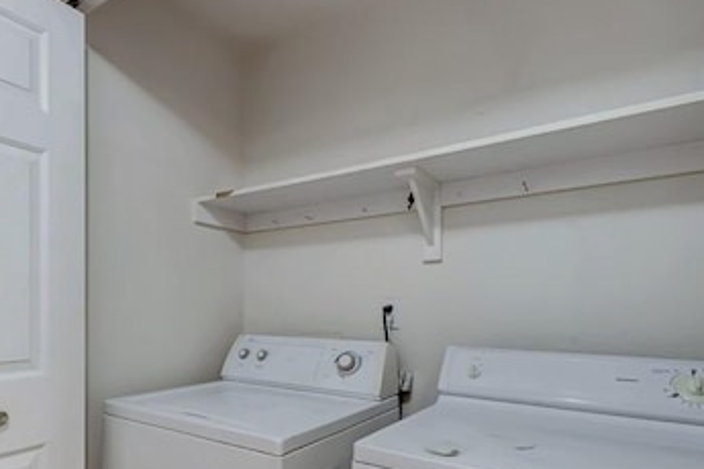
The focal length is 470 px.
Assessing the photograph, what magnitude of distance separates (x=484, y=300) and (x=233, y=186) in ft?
3.98

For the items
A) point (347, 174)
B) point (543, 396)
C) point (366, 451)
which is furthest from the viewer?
point (347, 174)

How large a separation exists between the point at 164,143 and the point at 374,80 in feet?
2.81

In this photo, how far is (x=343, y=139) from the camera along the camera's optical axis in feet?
6.64

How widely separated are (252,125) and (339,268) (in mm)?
841

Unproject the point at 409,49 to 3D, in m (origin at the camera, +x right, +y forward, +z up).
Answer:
(0.19, 1.94, 0.66)

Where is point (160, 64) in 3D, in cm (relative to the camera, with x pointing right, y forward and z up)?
(-76, 190, 64)

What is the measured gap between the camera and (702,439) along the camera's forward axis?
1091 millimetres

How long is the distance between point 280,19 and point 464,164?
1.10 meters

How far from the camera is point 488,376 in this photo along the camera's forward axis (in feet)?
4.61

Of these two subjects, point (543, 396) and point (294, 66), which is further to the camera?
point (294, 66)

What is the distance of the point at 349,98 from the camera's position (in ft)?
6.70

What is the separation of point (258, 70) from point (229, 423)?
1.70m

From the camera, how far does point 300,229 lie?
2.04 metres

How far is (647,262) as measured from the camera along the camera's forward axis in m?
1.44

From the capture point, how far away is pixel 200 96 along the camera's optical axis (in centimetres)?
208

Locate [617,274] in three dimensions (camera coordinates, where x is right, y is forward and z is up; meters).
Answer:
(0.76, 1.47, -0.13)

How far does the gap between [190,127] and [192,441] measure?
132 centimetres

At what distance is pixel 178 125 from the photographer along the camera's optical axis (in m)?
1.93

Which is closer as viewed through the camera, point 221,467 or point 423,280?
point 221,467

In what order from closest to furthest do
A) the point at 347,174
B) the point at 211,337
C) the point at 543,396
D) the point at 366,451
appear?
the point at 366,451 → the point at 543,396 → the point at 347,174 → the point at 211,337

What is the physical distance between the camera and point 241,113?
230 centimetres

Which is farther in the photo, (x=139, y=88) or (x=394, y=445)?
(x=139, y=88)
